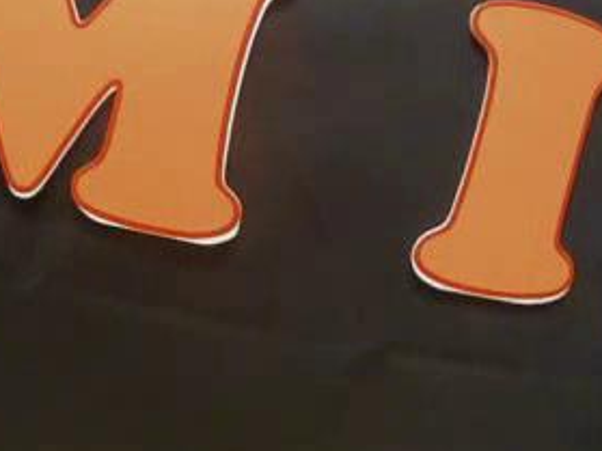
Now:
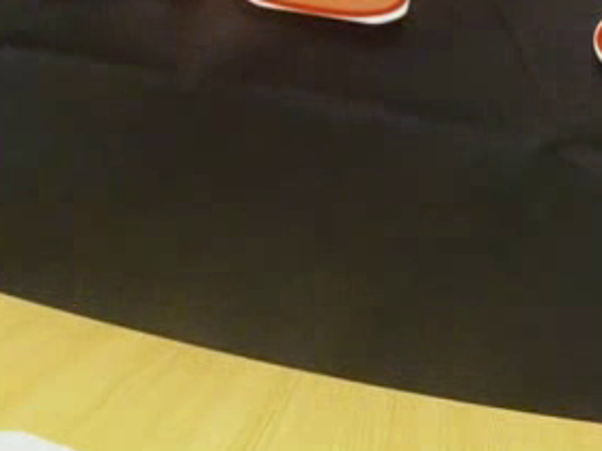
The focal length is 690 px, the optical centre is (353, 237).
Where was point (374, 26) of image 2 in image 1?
[206, 247]
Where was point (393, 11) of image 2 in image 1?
[224, 234]
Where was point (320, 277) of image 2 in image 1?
out of view
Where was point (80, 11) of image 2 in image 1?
out of view
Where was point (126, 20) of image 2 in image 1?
out of view
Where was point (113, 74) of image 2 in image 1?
out of view
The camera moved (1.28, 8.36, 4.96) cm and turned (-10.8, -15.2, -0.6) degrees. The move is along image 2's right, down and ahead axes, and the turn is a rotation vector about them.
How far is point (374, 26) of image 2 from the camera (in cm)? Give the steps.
In image 1: (206, 247)
Lens distortion: too large to triangulate
Estimated depth ≈ 52.6 cm
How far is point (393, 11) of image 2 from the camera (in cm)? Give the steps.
In image 1: (224, 234)
Lens distortion: too large to triangulate
Estimated depth ≈ 51.5 cm
